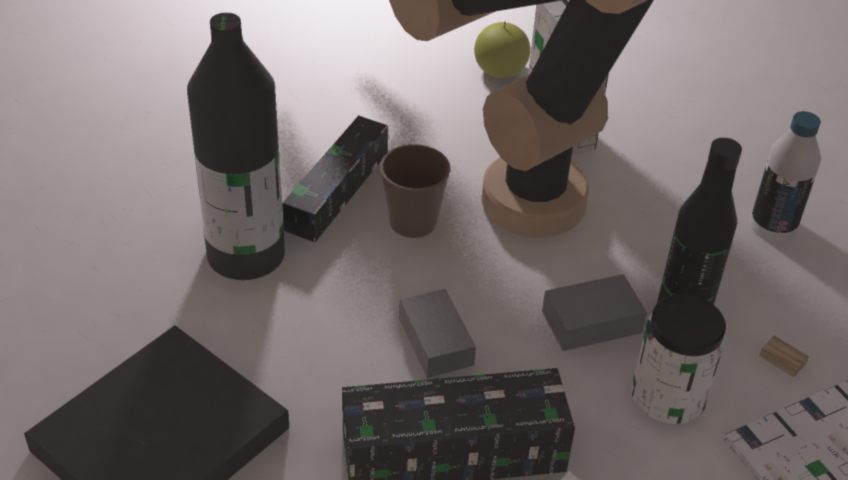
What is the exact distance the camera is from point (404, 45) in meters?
1.708

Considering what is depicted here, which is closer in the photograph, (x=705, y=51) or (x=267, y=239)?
(x=267, y=239)

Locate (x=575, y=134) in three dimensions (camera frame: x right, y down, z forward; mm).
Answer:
(166, -116, 1364)

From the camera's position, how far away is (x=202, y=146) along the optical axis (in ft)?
4.124

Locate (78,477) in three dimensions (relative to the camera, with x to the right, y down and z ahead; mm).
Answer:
(-318, 219, 1146)

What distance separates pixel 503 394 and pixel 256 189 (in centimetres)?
33.7

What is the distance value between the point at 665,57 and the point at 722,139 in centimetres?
51.8

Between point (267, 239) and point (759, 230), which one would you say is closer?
point (267, 239)

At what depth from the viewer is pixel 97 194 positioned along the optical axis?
57.80 inches

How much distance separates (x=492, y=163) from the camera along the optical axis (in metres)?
1.481

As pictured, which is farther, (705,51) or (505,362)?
(705,51)

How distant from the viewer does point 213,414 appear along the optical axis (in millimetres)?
1204

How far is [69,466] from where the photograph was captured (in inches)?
45.45

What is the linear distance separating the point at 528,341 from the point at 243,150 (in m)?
0.362

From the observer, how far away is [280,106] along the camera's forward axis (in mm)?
1601

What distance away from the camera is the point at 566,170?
1.422 m

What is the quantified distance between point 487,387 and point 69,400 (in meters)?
0.406
